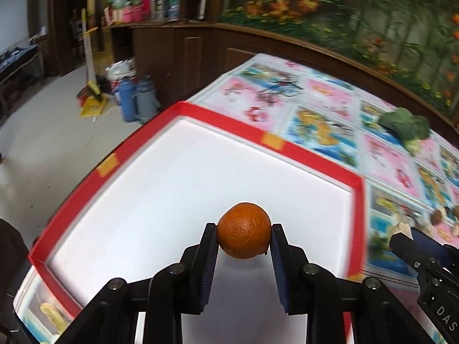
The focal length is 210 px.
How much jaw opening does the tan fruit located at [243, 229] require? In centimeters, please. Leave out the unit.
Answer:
2.9
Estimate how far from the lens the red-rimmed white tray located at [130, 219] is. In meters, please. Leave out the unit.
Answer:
0.167
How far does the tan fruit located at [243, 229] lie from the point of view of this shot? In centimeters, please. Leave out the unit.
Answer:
10.6
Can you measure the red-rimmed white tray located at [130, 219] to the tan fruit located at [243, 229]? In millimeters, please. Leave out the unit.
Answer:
120
